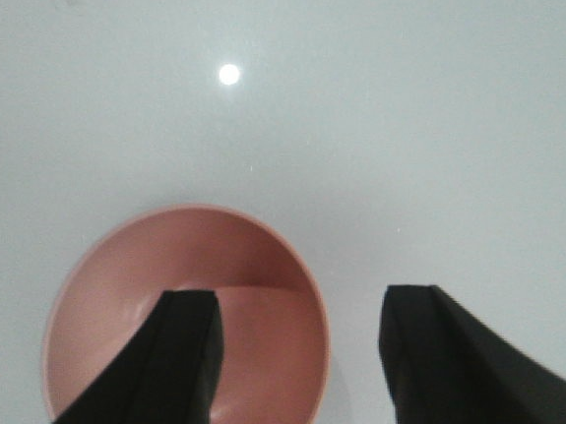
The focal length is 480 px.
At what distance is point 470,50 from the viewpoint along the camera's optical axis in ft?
1.057

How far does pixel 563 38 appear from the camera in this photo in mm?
321

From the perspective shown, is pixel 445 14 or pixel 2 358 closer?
pixel 2 358

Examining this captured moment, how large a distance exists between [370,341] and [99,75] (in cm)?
24.6

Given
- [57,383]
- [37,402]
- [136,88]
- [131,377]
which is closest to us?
[131,377]

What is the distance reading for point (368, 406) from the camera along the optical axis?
275 millimetres

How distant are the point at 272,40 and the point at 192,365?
28.5 centimetres

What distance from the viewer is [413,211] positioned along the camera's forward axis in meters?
0.299

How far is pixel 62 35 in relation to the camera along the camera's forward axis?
1.110ft

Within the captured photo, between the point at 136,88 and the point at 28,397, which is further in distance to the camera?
the point at 136,88

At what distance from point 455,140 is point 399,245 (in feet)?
0.258

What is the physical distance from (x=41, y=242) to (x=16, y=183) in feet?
0.145

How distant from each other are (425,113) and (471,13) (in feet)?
0.269

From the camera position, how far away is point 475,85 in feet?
1.038

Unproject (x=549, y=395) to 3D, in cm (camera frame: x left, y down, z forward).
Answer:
(-3.8, 2.6, 7.1)

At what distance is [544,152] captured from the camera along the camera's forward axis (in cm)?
30.4

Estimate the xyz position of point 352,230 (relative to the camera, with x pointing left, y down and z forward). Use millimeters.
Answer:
(-43, 11, 297)

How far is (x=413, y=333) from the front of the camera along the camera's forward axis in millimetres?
96

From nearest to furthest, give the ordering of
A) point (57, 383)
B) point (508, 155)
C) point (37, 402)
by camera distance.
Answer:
point (57, 383) → point (37, 402) → point (508, 155)

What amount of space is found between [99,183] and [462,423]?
276 mm

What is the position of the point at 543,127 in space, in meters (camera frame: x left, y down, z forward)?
(-0.166, -0.054, 0.307)

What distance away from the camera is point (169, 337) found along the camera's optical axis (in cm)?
9.3

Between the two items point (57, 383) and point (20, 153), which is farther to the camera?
point (20, 153)
